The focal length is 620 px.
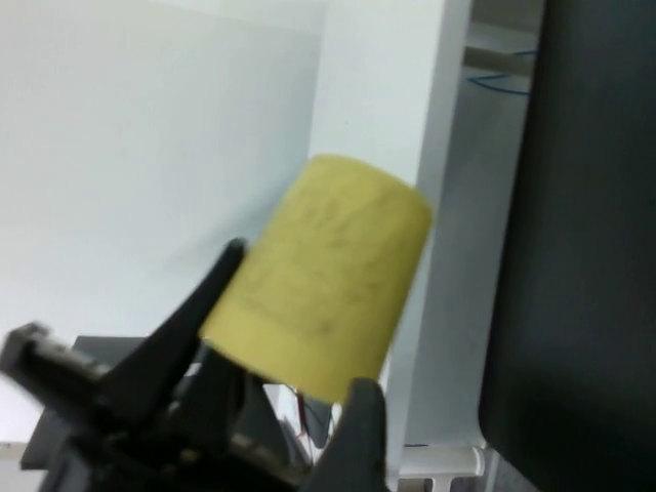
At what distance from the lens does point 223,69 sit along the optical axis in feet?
3.775

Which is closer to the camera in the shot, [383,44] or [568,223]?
[568,223]

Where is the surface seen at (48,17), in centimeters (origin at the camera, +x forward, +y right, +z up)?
(105.2, -46.0, 40.1)

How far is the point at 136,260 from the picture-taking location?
119.7 cm

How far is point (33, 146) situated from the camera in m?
1.097

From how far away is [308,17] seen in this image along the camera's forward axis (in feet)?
3.792

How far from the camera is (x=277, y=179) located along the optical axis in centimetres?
124.4

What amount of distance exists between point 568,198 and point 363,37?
0.525m

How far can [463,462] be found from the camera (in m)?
1.065

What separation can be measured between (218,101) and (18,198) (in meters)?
0.396

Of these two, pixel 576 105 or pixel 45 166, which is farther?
pixel 45 166

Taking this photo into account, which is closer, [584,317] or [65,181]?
[584,317]

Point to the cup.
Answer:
(328,278)

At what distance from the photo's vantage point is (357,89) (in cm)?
95.1

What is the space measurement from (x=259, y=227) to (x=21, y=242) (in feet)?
1.438

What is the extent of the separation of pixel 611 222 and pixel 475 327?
0.431m

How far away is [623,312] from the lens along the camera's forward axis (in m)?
0.446

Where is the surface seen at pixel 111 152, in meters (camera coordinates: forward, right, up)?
(1.134, -0.383, 0.189)
